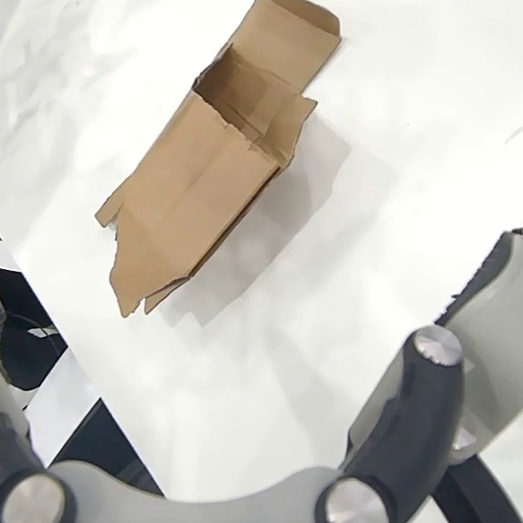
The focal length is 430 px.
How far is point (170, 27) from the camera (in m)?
0.37
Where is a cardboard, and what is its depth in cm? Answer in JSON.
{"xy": [240, 159], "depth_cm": 23.6}
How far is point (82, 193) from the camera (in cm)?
39.8
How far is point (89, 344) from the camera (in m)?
0.36
